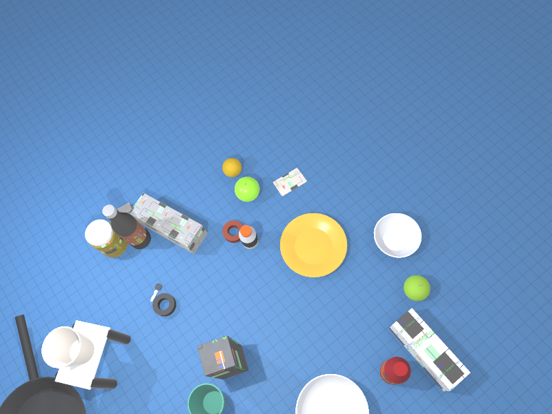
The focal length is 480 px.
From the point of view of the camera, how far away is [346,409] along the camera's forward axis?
117.9cm

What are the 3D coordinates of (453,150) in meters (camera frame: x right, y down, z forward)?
(0.518, -0.164, 1.412)

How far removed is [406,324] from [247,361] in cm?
41.2

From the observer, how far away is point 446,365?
113.7cm

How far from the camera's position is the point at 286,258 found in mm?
1316

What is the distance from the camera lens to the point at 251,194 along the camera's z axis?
1357mm

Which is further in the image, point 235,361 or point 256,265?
point 256,265

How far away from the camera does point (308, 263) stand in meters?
1.321

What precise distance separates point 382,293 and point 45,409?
3.013ft

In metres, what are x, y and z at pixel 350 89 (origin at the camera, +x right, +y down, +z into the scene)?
(0.232, -0.369, 1.518)

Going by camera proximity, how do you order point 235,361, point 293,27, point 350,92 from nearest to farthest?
1. point 235,361
2. point 350,92
3. point 293,27

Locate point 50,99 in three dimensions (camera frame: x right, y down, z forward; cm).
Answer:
(-74.6, -35.4, 159.9)

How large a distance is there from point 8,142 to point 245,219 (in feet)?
2.703

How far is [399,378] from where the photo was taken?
1.091 m

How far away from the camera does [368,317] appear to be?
4.130 feet

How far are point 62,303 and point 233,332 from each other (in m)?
0.489

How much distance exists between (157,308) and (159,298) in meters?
0.028

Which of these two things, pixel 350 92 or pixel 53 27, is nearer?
pixel 350 92

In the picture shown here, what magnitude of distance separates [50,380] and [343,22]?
4.527 feet

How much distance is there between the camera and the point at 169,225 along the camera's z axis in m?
1.318

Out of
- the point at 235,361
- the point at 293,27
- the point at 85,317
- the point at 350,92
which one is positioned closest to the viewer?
the point at 235,361

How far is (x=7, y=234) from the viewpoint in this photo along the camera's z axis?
4.695 ft

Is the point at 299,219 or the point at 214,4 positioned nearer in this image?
the point at 299,219
